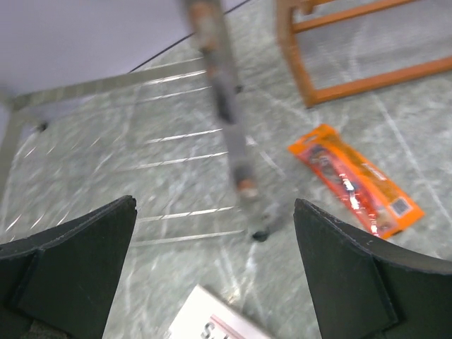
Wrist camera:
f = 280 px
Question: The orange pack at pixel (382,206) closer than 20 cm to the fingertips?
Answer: no

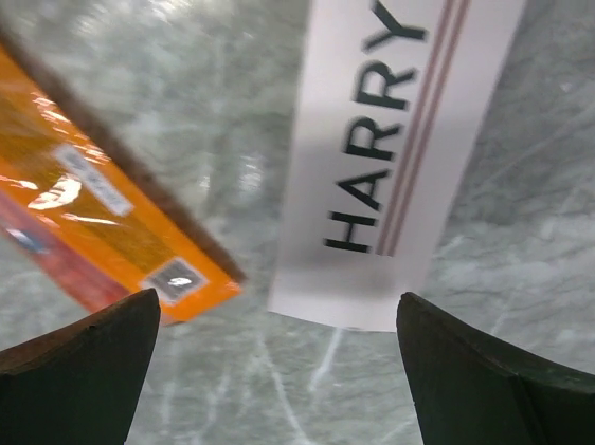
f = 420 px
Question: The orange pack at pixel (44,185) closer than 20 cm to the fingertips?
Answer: yes

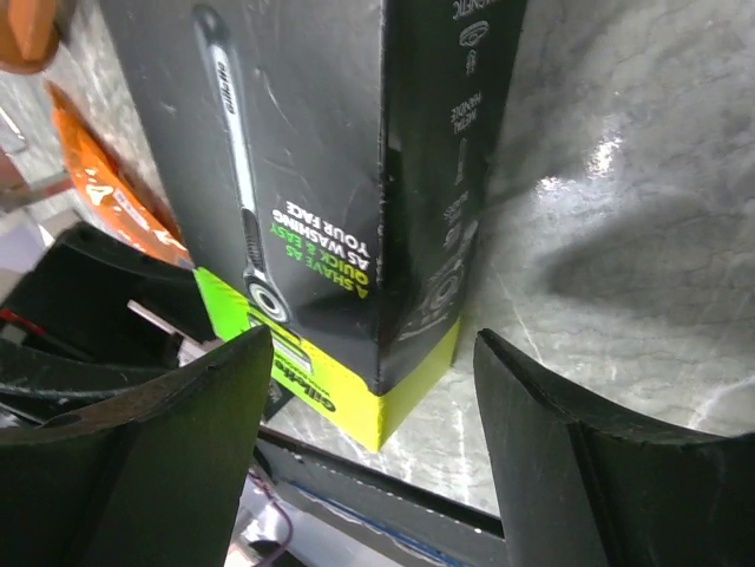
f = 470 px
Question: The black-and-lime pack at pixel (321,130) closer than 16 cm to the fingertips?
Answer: yes

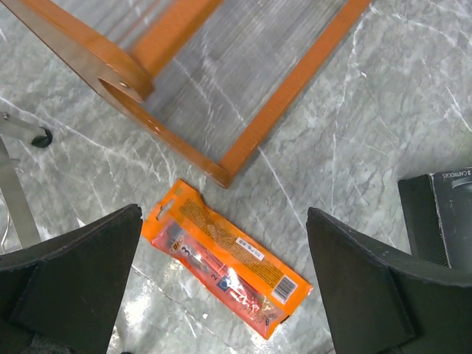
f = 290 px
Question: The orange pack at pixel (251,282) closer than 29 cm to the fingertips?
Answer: yes

